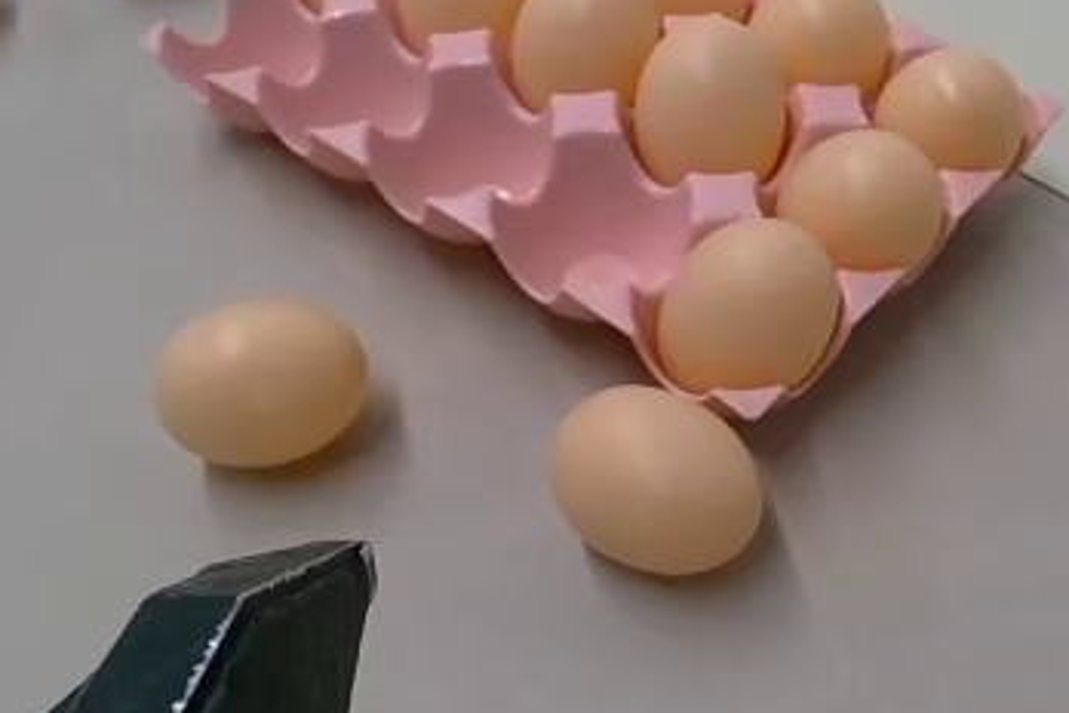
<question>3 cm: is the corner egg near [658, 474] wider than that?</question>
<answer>yes</answer>
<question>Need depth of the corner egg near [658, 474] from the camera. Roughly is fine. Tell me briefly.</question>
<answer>Close to 25 cm.</answer>
